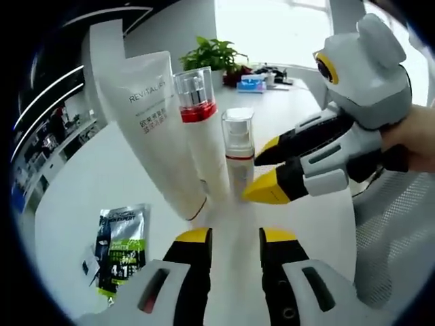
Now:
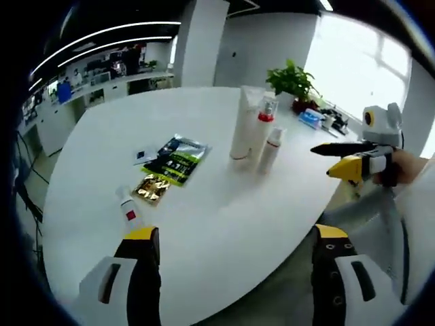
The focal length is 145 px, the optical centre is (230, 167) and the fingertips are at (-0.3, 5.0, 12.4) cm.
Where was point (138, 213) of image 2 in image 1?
out of view
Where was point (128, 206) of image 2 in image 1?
out of view
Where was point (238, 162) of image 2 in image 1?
[199, 217]
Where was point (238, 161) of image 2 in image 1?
[199, 215]
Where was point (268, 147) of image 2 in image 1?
[233, 164]
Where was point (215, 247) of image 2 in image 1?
out of view
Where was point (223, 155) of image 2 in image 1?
[168, 219]
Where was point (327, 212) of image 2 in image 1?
[358, 201]
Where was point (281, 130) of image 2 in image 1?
[245, 121]
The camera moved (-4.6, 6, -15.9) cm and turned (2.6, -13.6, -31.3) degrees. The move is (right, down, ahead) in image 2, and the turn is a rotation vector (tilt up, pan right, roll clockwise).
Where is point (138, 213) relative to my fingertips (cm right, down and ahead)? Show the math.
Match in image 1: out of view, so can't triangulate
Depth ≈ 18.1 cm
Right of the camera ≈ -14.3 cm
Down from the camera ≈ 7.0 cm
From the fingertips = (right, down, depth) - fingertips = (-14.3, 7.0, 18.1) - (-0.3, 5.0, 12.4) = (-14.0, 2.0, 5.7) cm
Between the fingers? no
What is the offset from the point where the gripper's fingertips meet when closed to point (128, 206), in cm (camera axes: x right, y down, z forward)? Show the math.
Match in image 1: out of view, so can't triangulate
Depth ≈ 17.9 cm
Right of the camera ≈ -16.1 cm
Down from the camera ≈ 6.2 cm
From the fingertips = (right, down, depth) - fingertips = (-16.1, 6.2, 17.9) - (-0.3, 5.0, 12.4) = (-15.8, 1.2, 5.5) cm
Between the fingers? no
